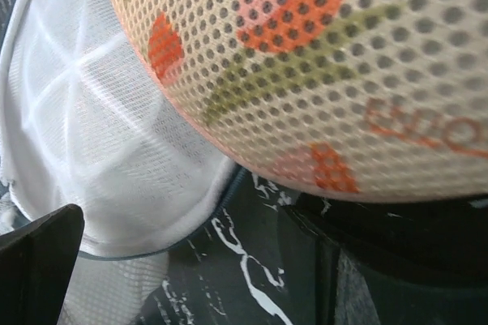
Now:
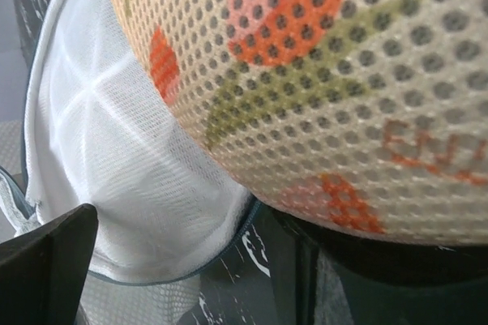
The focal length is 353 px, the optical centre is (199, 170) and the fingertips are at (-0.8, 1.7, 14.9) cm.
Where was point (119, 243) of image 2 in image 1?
[99, 220]
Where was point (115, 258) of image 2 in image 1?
[94, 235]
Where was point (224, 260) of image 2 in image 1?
[192, 240]
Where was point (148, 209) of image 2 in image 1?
[131, 186]
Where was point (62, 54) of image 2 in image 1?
[40, 33]
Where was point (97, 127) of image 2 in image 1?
[81, 107]
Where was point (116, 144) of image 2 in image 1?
[101, 123]
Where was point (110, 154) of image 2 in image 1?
[95, 133]
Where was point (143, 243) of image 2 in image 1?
[123, 219]
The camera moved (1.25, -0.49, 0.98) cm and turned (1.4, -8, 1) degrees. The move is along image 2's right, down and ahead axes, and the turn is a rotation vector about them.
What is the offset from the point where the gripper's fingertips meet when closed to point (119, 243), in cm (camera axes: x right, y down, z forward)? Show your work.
In image 1: (99, 220)
Lens distortion: small
Corrected for the turn = (99, 220) rotated by (-1.4, 8, -1) degrees = (151, 229)
Shift in x = 151 − 119 = 32 px
Pixels from centre = 151 − 199 = -48 px
Depth = (focal length × move right − pixels from centre × move ahead) ÷ shift = (353 × 1.25 − (-48) × 0.98) ÷ 32 = (441.25 − (-47.04)) ÷ 32 = 488.29 ÷ 32 = 15.3 cm
Right of the camera = (x − centre x) × depth ÷ focal length = (119 − 199) × 15.3 ÷ 353 = -3.5 cm
Down from the camera = (y − centre y) × depth ÷ focal length = (243 − 170) × 15.3 ÷ 353 = 3.2 cm
From the fingertips = (right, down, depth) − fingertips = (-3.5, 3.2, 15.3) − (-0.8, 1.7, 14.9) = (-2.7, 1.5, 0.4) cm
Between the fingers? maybe
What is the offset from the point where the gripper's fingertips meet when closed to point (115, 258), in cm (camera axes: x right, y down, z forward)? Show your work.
In image 1: (94, 235)
Lens distortion: small
Corrected for the turn = (94, 235) rotated by (-1.4, 8, -1) degrees = (147, 243)
Shift in x = 147 − 115 = 32 px
Pixels from centre = 147 − 199 = -52 px
Depth = (focal length × move right − pixels from centre × move ahead) ÷ shift = (353 × 1.25 − (-52) × 0.98) ÷ 32 = (441.25 − (-50.96)) ÷ 32 = 492.21 ÷ 32 = 15.4 cm
Right of the camera = (x − centre x) × depth ÷ focal length = (115 − 199) × 15.4 ÷ 353 = -3.7 cm
Down from the camera = (y − centre y) × depth ÷ focal length = (258 − 170) × 15.4 ÷ 353 = 3.8 cm
From the fingertips = (right, down, depth) − fingertips = (-3.7, 3.8, 15.4) − (-0.8, 1.7, 14.9) = (-2.9, 2.1, 0.5) cm
Between the fingers? maybe
